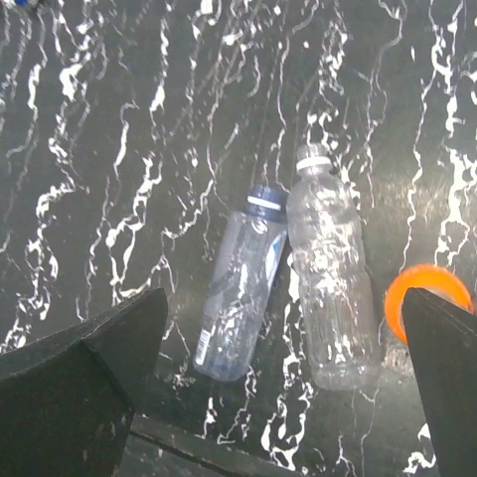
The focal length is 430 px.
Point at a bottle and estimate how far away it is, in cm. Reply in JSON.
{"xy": [324, 223], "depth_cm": 38.1}
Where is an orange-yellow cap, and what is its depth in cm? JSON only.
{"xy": [429, 277], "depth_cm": 30.9}
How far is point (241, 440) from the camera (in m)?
0.44
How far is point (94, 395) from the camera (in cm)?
9.6
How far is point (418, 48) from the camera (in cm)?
39.0
